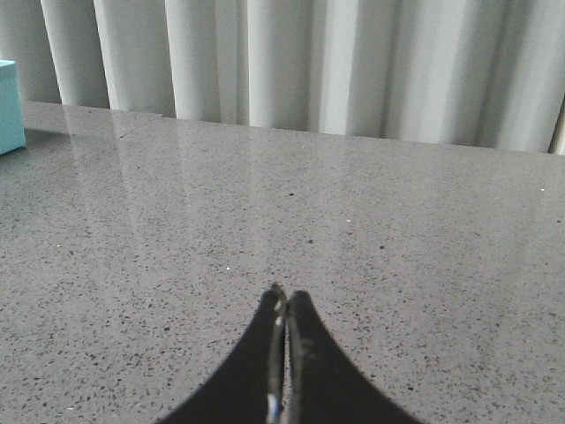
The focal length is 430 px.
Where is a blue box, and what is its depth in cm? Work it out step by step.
Location: (12, 139)
Opposite edges: (12, 61), (12, 149)
Apparent size = 149 - 61 = 88 px
True size ≈ 10.5 cm
Depth = focal length · true size / apparent size = 430 · 10.5 / 88 = 51.3 cm
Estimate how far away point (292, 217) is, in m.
0.406
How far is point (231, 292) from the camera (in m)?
0.306
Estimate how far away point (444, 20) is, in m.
0.542
